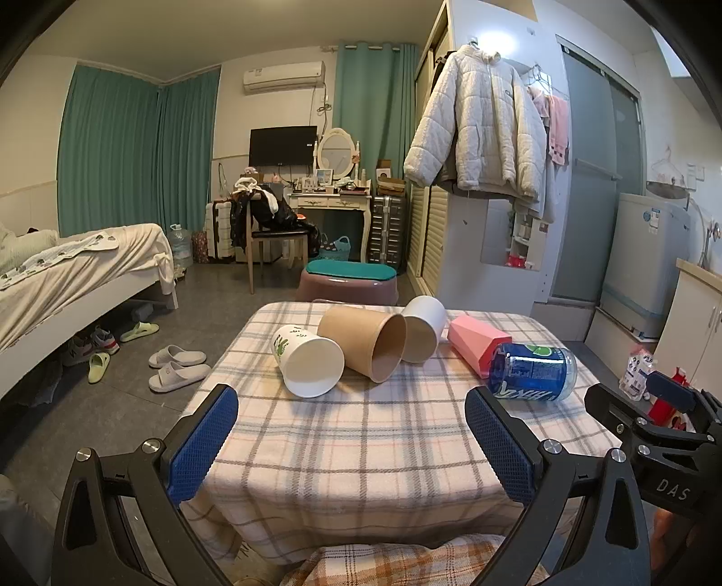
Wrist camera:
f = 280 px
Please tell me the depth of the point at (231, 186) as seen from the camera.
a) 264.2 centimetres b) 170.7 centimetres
a

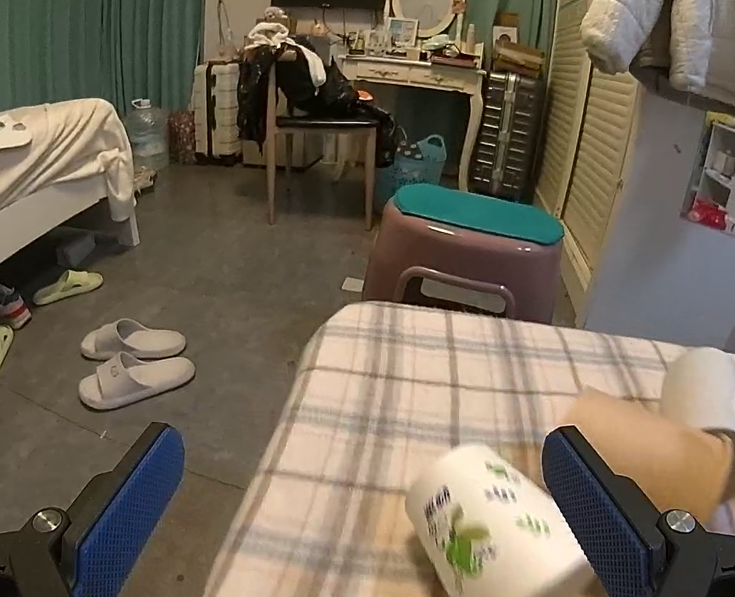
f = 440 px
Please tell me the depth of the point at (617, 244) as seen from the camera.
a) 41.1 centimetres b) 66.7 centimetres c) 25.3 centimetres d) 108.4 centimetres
d

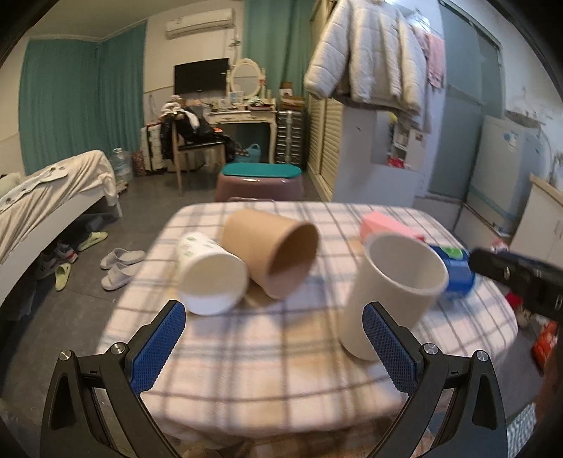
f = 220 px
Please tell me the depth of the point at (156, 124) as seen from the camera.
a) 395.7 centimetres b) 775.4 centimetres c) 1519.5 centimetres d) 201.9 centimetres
d

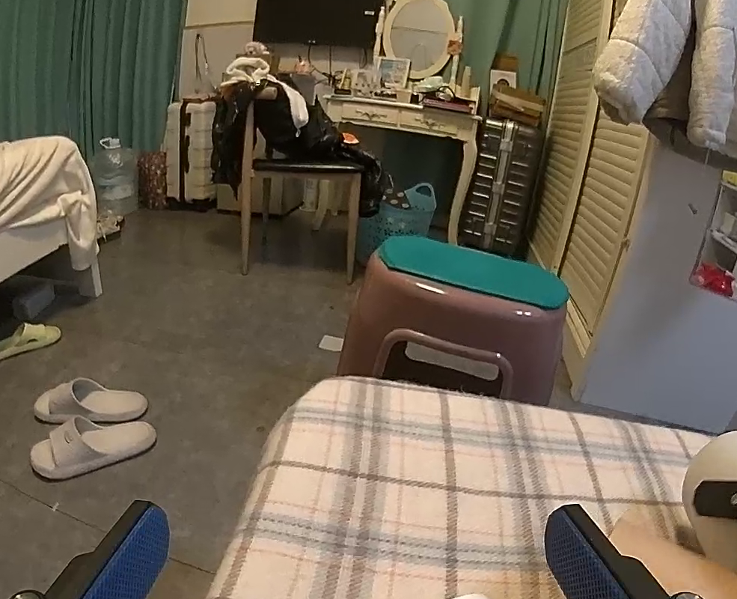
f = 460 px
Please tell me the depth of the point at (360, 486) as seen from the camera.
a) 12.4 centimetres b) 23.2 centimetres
b

